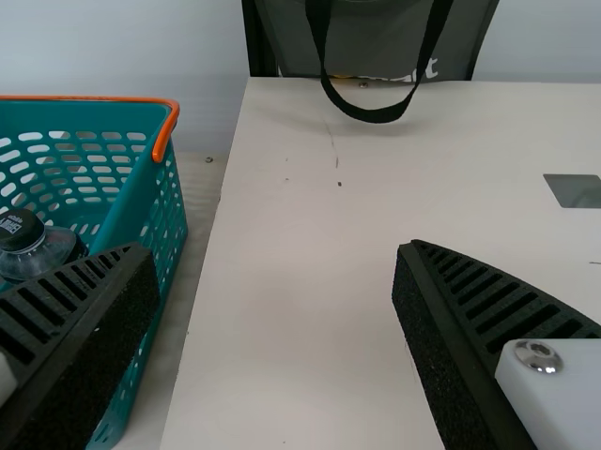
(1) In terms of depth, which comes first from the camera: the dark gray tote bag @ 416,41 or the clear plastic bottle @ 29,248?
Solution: clear plastic bottle
